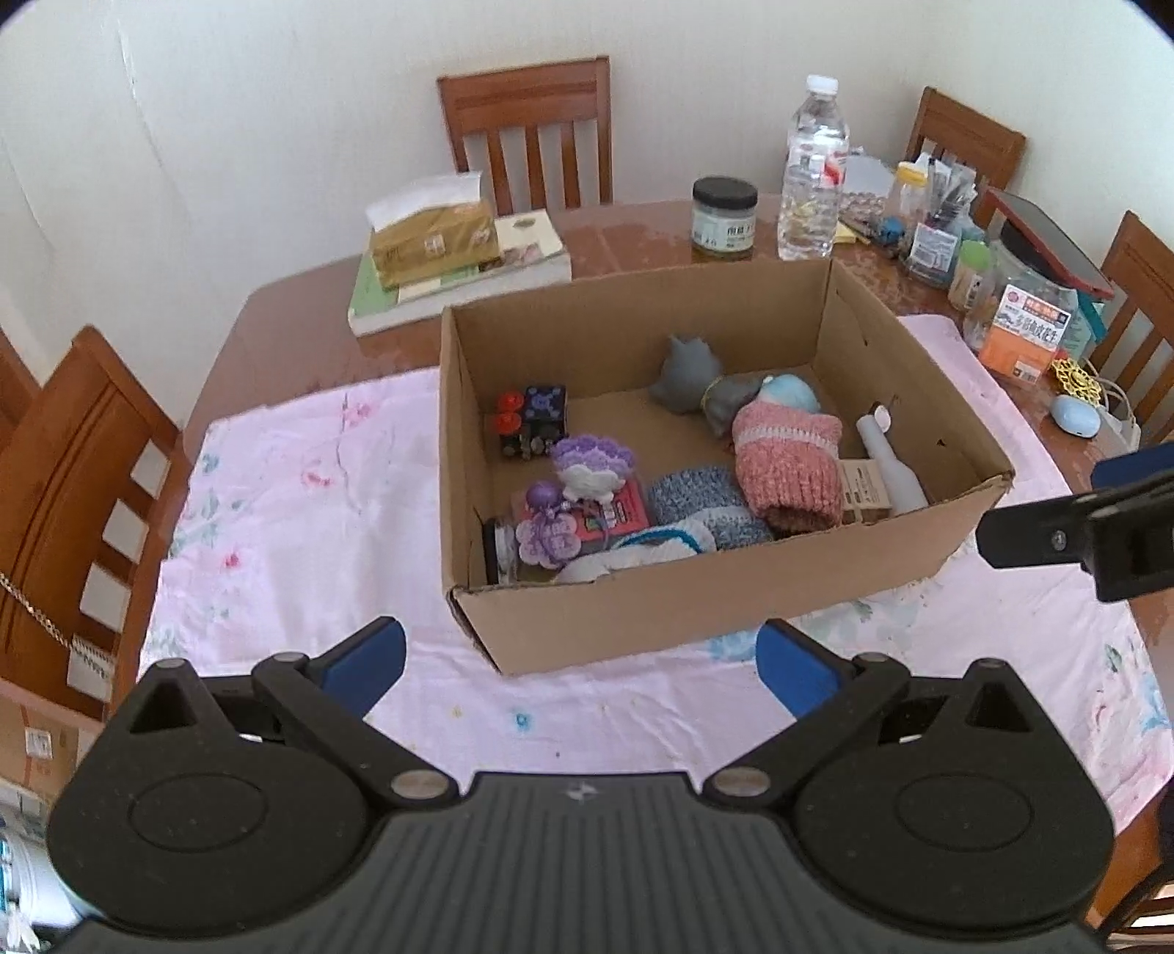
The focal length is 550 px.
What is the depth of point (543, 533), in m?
0.33
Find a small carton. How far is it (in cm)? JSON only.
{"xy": [596, 336], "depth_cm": 37.5}
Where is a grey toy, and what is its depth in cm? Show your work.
Location: (690, 382)
Edges: (686, 413), (717, 359)
Apparent span = sqrt((717 - 686)^2 + (413 - 359)^2) = 62 px
Actual span ≈ 4.5 cm
Depth = focal length * actual span / apparent span = 550 * 4.5 / 62 = 39.9 cm
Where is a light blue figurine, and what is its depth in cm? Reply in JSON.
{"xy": [792, 392], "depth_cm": 34.8}
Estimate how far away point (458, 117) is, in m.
0.98
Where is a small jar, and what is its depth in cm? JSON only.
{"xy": [723, 203], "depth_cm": 49.3}
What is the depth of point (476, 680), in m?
0.29
